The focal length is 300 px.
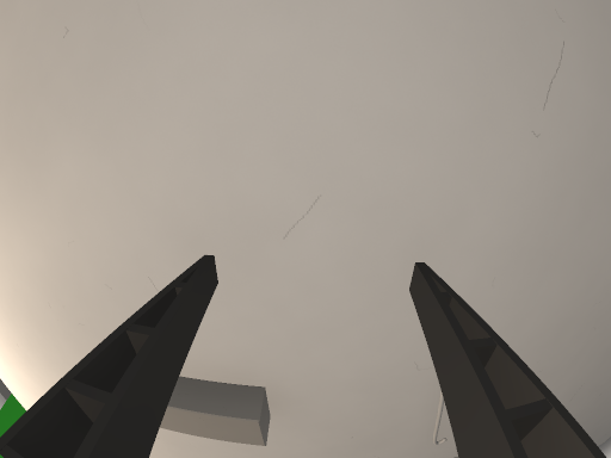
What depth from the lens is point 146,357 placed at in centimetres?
6.2

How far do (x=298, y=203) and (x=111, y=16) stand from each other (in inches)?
4.77

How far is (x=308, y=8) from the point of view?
0.292ft

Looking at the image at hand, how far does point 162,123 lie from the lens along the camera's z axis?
0.109m

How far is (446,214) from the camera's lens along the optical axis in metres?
0.121

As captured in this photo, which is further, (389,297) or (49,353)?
(49,353)

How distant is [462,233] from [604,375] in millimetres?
331

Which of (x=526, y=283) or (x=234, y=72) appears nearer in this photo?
(x=234, y=72)

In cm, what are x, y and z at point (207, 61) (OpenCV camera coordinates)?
(-3.8, -6.5, 9.8)

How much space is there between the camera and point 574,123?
9.7cm

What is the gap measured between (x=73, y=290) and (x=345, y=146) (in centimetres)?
18.8

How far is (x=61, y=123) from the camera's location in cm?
10.8

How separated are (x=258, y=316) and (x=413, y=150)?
109 millimetres

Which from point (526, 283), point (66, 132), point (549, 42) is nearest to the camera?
point (549, 42)

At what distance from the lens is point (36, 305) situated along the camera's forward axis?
166 millimetres

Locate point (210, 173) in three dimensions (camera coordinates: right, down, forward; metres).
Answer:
(-0.039, -0.023, 0.118)

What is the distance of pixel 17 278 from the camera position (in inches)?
6.15
